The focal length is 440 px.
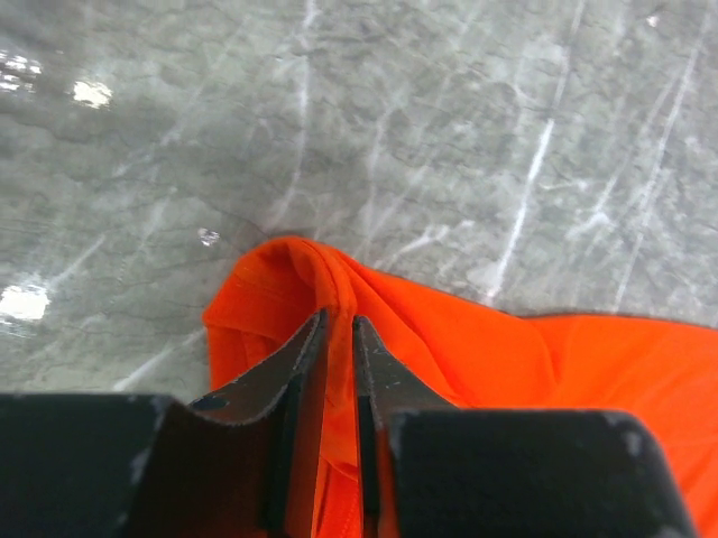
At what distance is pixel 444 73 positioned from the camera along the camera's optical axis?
18.5cm

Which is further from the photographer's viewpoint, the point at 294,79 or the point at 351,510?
the point at 351,510

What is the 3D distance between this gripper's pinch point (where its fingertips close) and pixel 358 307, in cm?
3.4

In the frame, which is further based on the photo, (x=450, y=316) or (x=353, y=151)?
(x=450, y=316)

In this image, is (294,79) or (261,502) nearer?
(261,502)

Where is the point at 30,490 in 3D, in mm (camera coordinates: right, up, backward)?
(-22, -15, -30)

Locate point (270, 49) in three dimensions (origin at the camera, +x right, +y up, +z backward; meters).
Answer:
(-0.030, 0.078, -0.153)

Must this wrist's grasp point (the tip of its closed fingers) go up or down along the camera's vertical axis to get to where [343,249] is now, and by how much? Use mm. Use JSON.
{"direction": "up", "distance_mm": 27}

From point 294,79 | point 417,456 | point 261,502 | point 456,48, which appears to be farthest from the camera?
point 456,48

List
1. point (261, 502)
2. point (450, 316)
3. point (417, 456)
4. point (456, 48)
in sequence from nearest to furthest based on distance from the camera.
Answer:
point (417, 456), point (261, 502), point (456, 48), point (450, 316)

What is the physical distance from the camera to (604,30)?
217mm

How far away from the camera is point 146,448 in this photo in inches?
1.30

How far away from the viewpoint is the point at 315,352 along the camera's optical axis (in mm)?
113

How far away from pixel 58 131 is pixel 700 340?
16.57 inches

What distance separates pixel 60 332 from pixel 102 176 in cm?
5.5

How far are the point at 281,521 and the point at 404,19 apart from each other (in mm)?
174

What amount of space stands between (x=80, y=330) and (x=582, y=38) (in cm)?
25.4

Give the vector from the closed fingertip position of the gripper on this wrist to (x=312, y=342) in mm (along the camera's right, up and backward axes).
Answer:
(-6, -1, 35)

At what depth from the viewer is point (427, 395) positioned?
8.3 cm

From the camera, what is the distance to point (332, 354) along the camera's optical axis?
0.17 metres

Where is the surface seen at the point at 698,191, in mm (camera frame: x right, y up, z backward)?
(228, 54, -291)

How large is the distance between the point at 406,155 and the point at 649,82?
0.16 m

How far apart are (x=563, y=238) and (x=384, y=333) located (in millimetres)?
126

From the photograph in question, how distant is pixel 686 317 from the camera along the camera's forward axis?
328mm

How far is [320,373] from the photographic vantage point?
12.5 centimetres

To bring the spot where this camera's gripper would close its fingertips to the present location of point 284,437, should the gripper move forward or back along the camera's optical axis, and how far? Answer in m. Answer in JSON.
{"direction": "back", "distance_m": 0.077}

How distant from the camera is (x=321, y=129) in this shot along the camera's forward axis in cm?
16.8
